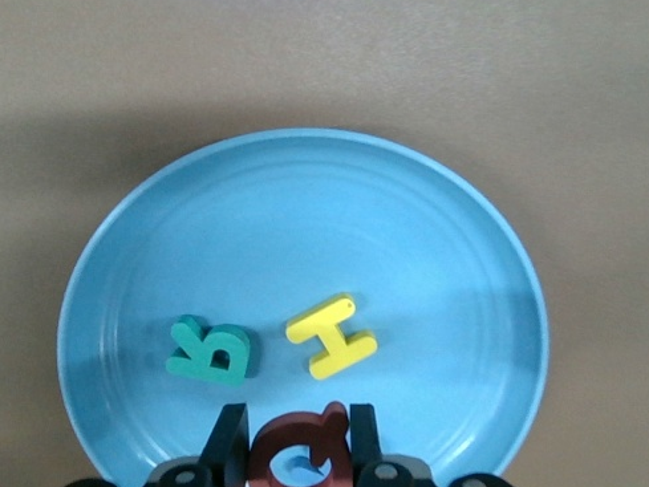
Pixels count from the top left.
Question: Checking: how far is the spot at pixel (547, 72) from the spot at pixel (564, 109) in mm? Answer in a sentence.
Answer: The estimated distance from the spot at pixel (564, 109) to the spot at pixel (547, 72) is 17 mm.

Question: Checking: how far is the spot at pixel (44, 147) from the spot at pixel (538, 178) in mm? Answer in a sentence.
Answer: The estimated distance from the spot at pixel (538, 178) to the spot at pixel (44, 147) is 202 mm.

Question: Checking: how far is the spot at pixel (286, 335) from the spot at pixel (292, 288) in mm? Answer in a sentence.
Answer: The estimated distance from the spot at pixel (292, 288) to the spot at pixel (286, 335) is 22 mm.

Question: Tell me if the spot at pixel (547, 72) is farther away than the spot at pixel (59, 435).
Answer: no

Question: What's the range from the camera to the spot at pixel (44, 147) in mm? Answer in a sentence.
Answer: The distance from the camera to the spot at pixel (44, 147) comes out to 203 mm.

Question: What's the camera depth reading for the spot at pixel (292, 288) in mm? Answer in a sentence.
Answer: Measured from the camera, the spot at pixel (292, 288) is 218 mm away.

